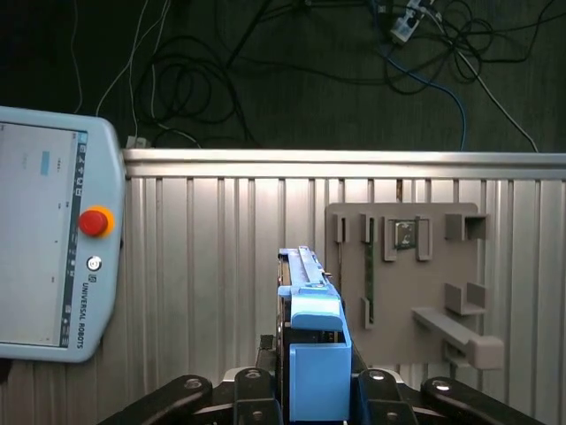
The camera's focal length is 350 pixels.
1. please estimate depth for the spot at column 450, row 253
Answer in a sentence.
Along the camera's viewing axis, the spot at column 450, row 253 is 0.464 m out.
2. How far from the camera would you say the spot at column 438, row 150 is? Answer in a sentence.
From where the picture was taken, the spot at column 438, row 150 is about 1.277 m away.
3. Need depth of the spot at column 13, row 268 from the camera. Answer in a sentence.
The estimated depth of the spot at column 13, row 268 from the camera is 0.412 m.
